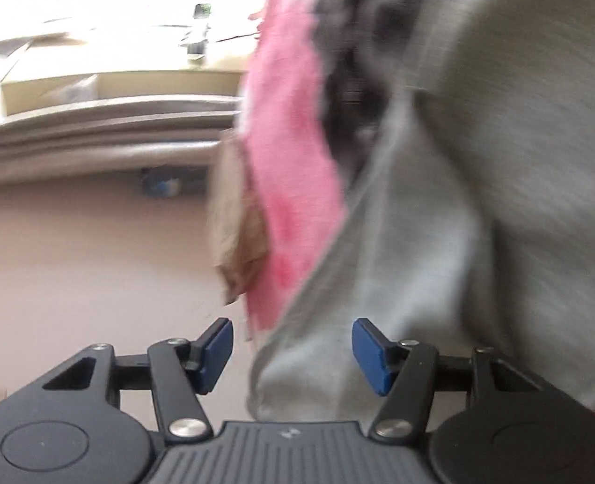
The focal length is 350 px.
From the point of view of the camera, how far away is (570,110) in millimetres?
103

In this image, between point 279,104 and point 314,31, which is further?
point 279,104

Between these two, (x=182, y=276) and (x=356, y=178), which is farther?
(x=182, y=276)

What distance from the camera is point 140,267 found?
143.7 cm

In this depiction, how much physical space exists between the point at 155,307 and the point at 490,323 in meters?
1.390

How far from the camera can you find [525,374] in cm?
7.2

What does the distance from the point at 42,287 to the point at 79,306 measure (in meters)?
0.231

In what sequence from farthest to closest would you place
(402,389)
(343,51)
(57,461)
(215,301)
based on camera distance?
(215,301), (343,51), (402,389), (57,461)

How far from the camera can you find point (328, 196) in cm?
33.9

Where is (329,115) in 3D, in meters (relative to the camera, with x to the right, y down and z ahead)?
(0.028, -0.109, 0.288)

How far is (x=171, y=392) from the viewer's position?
0.225 ft

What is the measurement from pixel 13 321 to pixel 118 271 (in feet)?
1.810

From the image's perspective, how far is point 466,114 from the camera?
15.8cm

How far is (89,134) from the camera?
143.0 cm

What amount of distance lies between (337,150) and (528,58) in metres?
0.185

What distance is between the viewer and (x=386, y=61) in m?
0.210

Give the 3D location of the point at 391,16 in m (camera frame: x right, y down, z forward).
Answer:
(0.065, -0.156, 0.199)

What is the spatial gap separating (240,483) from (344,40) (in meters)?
0.294

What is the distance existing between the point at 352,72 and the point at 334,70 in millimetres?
38

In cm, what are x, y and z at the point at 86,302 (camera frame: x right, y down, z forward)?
(-88.3, 24.7, 126.4)

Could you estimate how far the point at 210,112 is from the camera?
5.315 feet

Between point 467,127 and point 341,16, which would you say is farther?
point 341,16

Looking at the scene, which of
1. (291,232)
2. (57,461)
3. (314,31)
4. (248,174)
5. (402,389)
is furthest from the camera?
(248,174)
